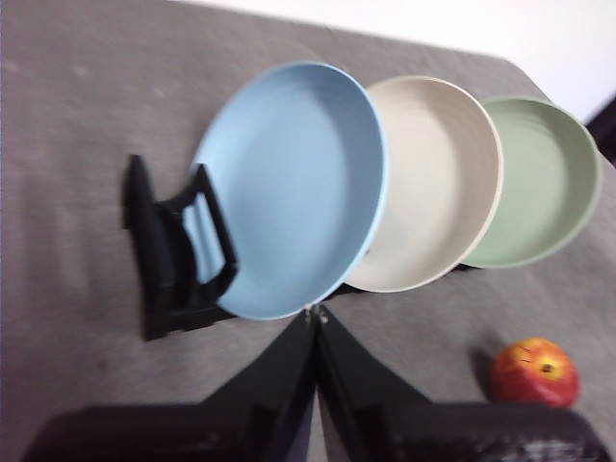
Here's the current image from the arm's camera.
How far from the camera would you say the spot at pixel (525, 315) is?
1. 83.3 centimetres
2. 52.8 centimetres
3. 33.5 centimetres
2
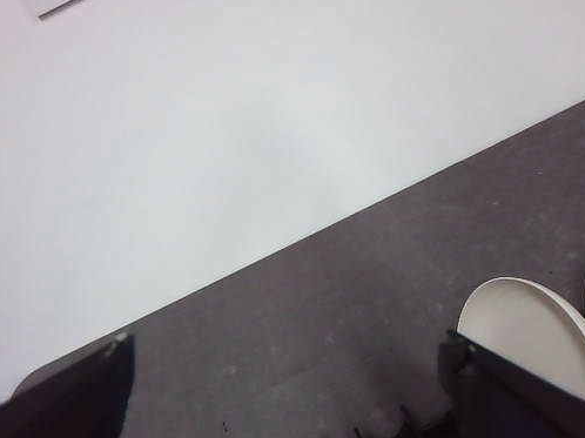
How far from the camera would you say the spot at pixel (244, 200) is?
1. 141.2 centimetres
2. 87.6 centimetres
2
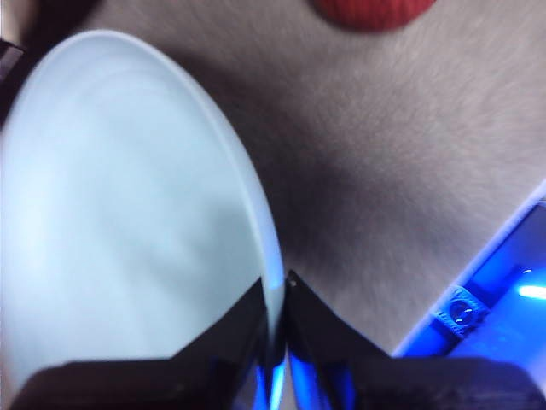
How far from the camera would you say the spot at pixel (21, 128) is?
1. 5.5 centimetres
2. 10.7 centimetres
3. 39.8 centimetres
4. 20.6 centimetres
4
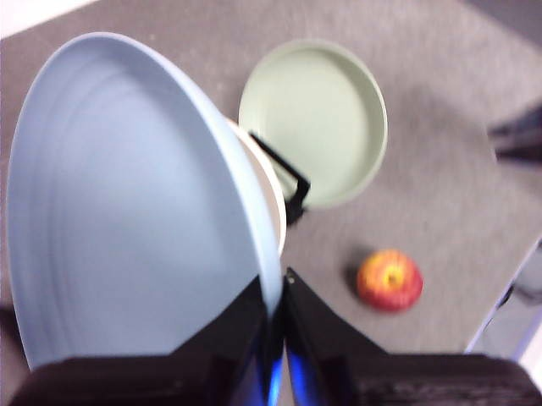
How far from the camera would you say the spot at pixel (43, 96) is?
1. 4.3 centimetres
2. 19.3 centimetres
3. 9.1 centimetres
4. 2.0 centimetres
2
